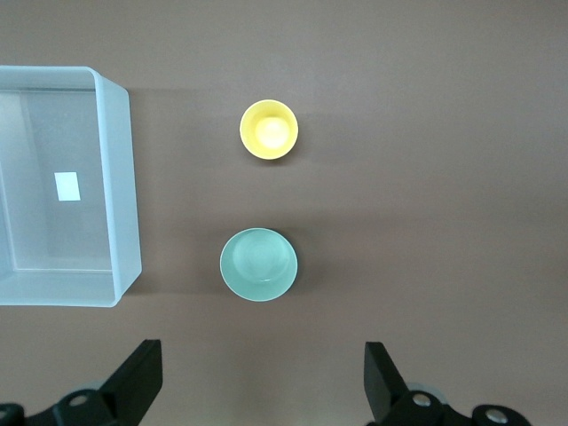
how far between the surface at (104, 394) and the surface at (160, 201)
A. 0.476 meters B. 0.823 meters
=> A.
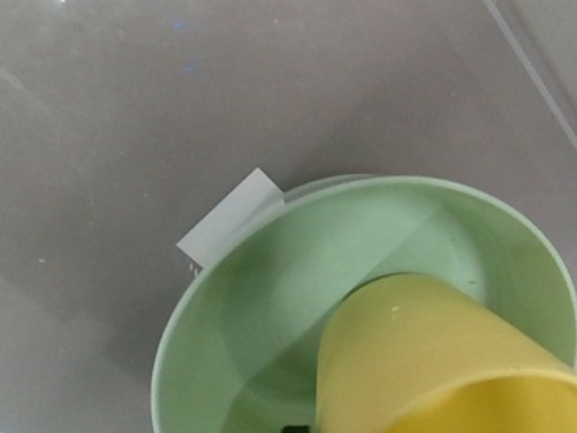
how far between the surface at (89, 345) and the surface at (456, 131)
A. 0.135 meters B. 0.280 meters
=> A.
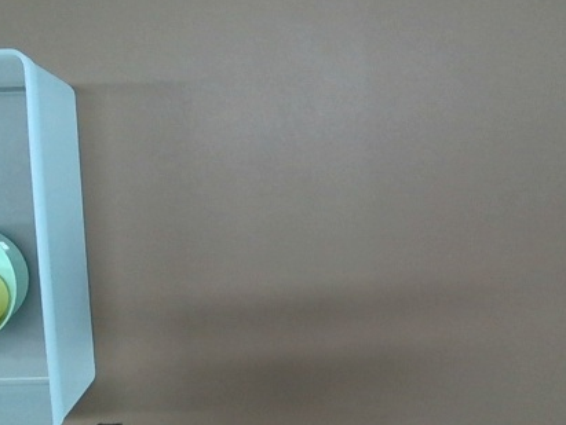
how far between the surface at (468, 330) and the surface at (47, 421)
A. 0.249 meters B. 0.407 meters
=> B.
